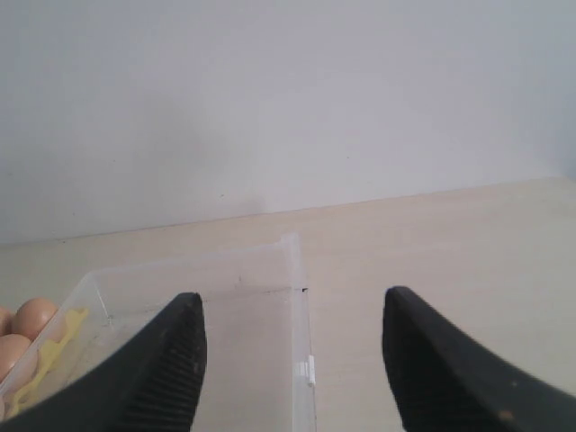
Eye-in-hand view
**Question:** What's the range from the camera to the spot at x=341, y=184?
**Answer:** 691 millimetres

**Question:** How far off is the spot at x=556, y=229 from whoever took this picture?
**Answer:** 554 millimetres

**Question:** From the camera's point of view, is the spot at x=449, y=335 or the spot at x=15, y=166 farther away?
**Answer:** The spot at x=15, y=166

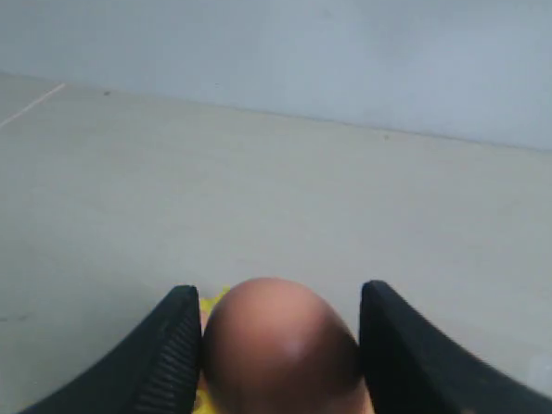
**Question:** What's the range from the camera to the spot at x=538, y=197?
**Answer:** 367 millimetres

**Question:** How far off is the spot at x=115, y=39 from whoever took this picture?
**Answer:** 617 millimetres

**Question:** From the camera's point of view, is the spot at x=479, y=94 or the spot at x=164, y=351 farther away?
**Answer:** The spot at x=479, y=94

